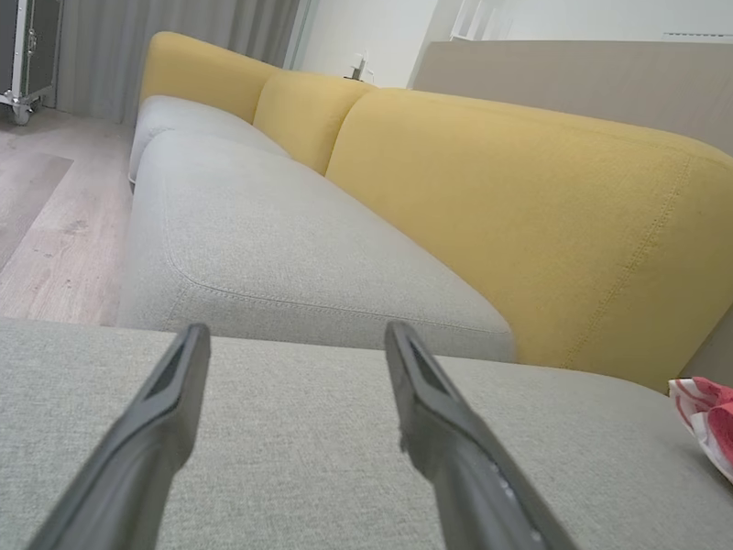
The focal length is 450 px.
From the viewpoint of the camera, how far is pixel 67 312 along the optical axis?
84.8 cm

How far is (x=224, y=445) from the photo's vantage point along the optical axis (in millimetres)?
207

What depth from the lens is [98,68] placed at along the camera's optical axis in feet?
9.22

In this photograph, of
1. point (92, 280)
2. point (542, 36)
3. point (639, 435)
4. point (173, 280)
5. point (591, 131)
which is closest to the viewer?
point (639, 435)

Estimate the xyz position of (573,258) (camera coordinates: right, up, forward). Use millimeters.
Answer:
(310, 23, 740)

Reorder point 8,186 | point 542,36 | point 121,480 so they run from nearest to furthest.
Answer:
1. point 121,480
2. point 8,186
3. point 542,36

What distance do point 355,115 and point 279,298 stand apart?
1.13m

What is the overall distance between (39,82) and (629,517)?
9.611 ft

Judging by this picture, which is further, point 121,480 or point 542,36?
point 542,36

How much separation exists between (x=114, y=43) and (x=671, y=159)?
10.769ft

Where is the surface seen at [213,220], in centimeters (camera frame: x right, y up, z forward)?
(-21.5, 7.8, 61.2)

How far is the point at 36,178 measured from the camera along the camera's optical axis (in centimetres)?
146.8

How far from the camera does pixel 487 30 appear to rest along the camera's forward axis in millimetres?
1830

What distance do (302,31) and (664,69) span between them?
2.60 m

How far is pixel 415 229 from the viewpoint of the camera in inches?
42.54

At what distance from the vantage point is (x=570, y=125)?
847mm

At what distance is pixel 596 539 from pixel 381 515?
0.411 ft

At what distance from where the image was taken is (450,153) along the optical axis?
1044 mm

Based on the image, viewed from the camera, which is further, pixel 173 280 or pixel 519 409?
pixel 173 280

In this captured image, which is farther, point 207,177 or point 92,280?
point 92,280

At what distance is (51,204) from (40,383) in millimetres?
1429

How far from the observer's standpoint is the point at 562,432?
35.7 cm

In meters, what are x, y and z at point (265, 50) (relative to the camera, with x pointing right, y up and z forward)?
(-0.742, 1.639, 3.264)
